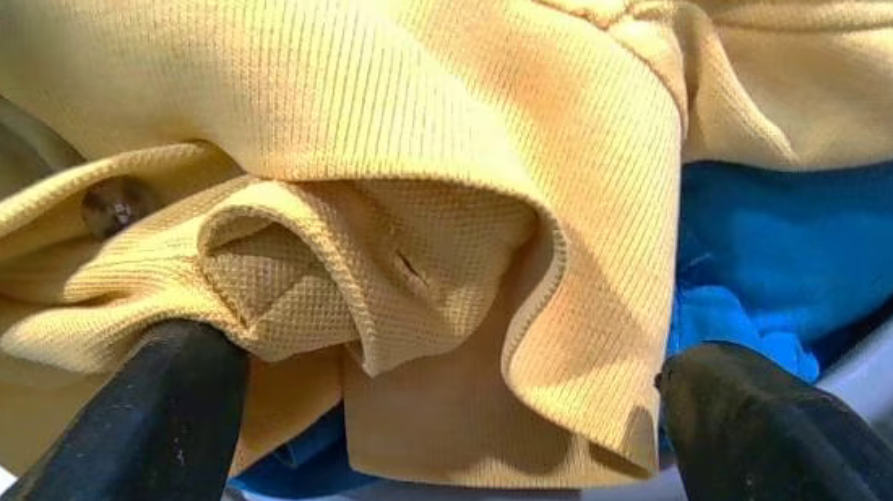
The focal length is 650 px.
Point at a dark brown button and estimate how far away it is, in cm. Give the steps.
Position in the image: (117, 201)
Edges: (83, 222), (146, 184)
Apparent size = sqrt((146 - 83)**2 + (222 - 184)**2) = 74 px
Physical size ~ 1.1 cm
Depth = focal length * physical size / apparent size = 650 * 1.1 / 74 = 9.7 cm
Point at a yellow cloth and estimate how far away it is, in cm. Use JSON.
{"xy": [413, 172], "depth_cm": 8.3}
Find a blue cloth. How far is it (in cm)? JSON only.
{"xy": [788, 255], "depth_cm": 13.9}
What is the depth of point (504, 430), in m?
0.129
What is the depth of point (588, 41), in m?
0.102
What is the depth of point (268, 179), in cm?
8.7
